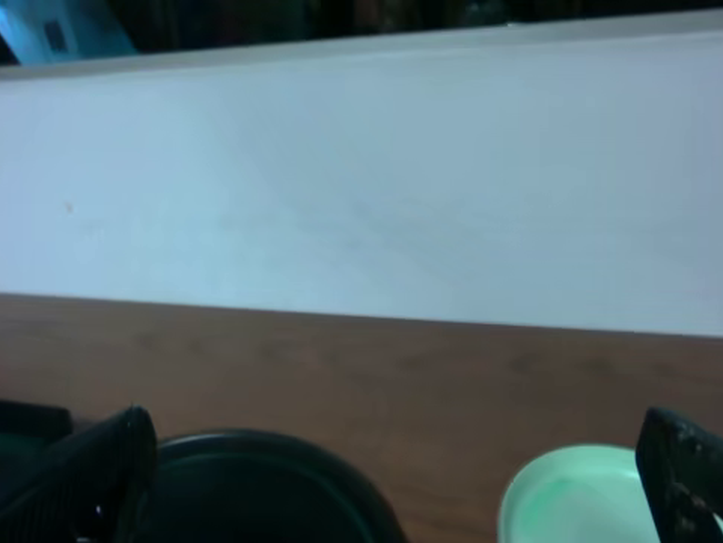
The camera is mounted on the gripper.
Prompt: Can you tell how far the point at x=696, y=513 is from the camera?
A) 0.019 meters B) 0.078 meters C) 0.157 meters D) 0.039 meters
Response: B) 0.078 meters

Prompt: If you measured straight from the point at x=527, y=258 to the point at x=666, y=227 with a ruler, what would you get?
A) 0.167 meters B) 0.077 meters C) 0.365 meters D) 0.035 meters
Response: A) 0.167 meters

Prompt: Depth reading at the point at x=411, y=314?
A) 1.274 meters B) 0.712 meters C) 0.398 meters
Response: B) 0.712 meters

